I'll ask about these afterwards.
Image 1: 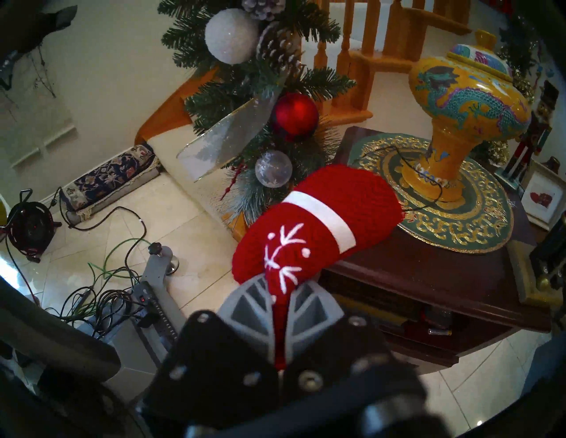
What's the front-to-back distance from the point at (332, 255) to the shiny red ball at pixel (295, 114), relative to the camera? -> I'd say 228 mm.
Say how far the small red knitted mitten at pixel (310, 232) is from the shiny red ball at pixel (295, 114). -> 285 mm or so.
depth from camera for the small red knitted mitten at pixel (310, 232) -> It's roughly 93 mm from the lens.
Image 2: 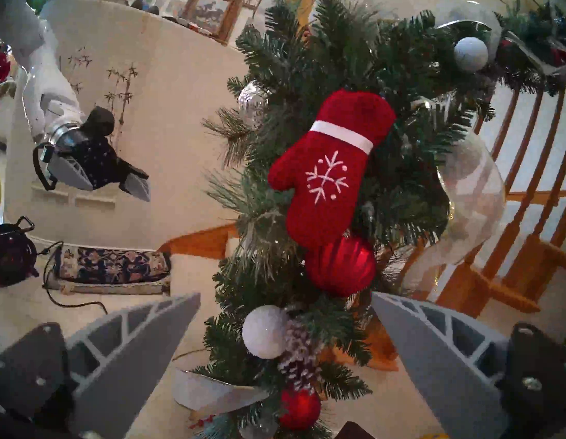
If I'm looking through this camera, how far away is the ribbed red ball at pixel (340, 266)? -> Approximately 245 mm.
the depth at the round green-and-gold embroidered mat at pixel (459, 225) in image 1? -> 232 mm, roughly.
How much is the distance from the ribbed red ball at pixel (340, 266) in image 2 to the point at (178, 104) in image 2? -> That's roughly 1482 mm.
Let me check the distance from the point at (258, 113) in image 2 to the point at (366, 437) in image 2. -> Around 556 mm.
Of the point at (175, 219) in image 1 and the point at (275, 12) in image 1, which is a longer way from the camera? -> The point at (175, 219) in image 1 sits farther back.
